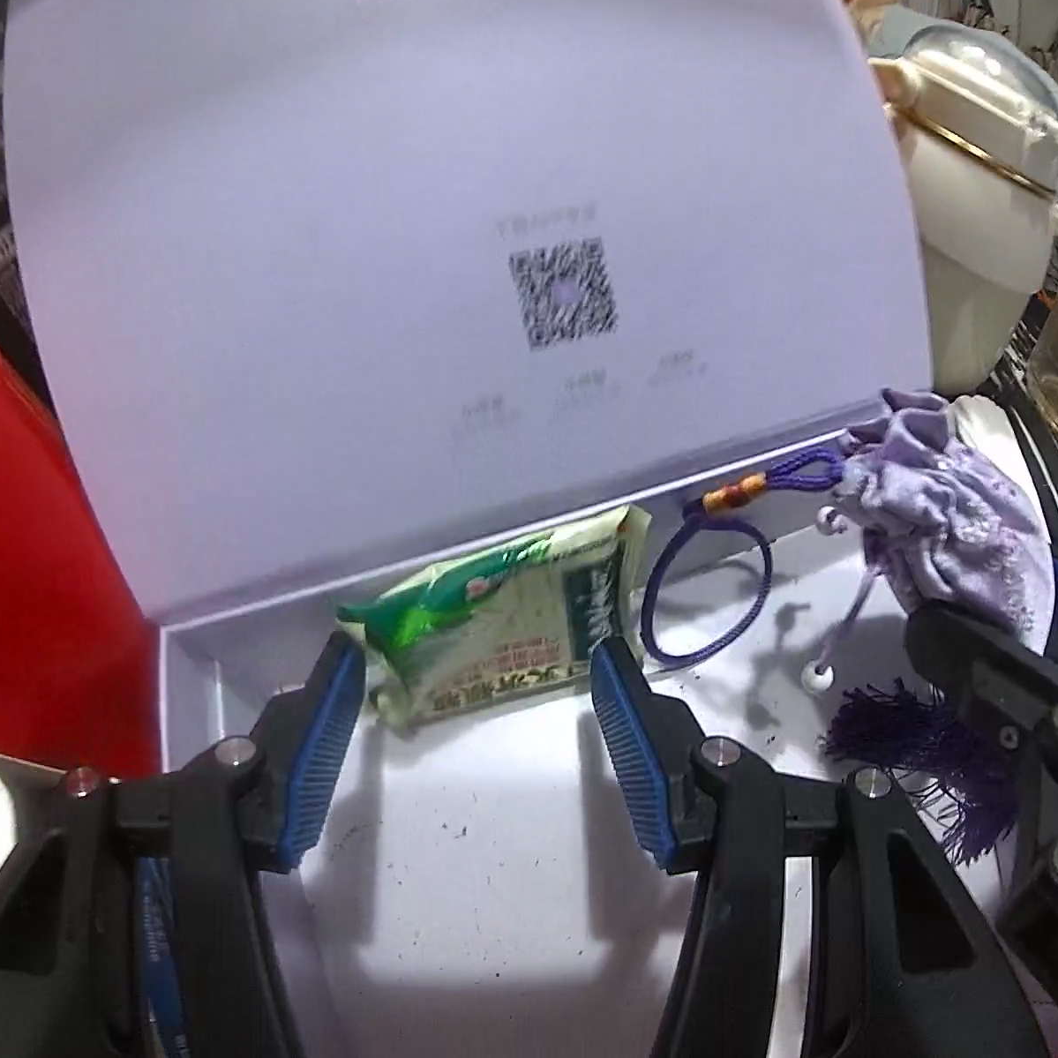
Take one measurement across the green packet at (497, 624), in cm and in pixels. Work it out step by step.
Actual span ≈ 6.1 cm
Edges: (379, 661), (635, 582)
Span in the image = √((635 − 379)² + (661 − 582)²) = 268 px
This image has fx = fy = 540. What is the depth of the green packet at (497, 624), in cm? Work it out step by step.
Distance from the camera = focal length × actual span / span in the image = 540 × 6.1 / 268 = 12.3 cm
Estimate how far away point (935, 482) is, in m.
0.07
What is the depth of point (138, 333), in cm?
9.1
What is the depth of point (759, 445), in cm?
11.2
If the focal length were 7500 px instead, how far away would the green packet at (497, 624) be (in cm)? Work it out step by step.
Distance from the camera = focal length × actual span / span in the image = 7500 × 6.1 / 268 = 170.7 cm
